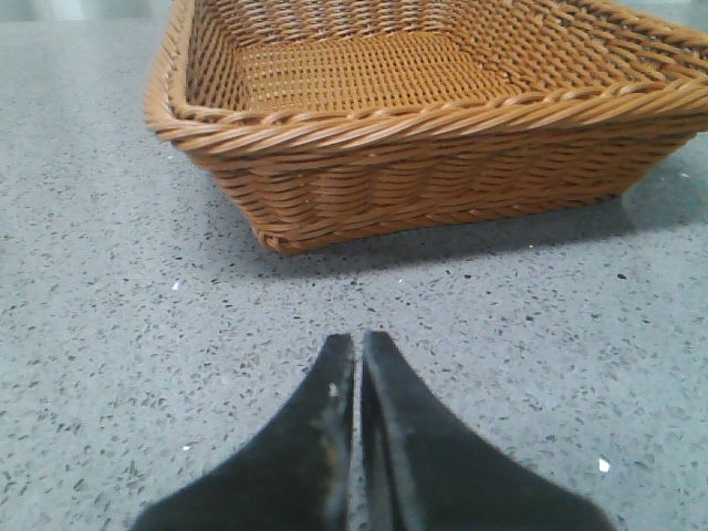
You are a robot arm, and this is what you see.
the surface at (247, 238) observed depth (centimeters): 23.1
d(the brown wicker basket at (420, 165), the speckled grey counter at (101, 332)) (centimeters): 12.3
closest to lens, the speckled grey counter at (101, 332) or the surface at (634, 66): speckled grey counter at (101, 332)
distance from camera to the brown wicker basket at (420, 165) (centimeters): 18.9
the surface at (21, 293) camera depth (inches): 8.0
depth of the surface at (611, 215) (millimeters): 243
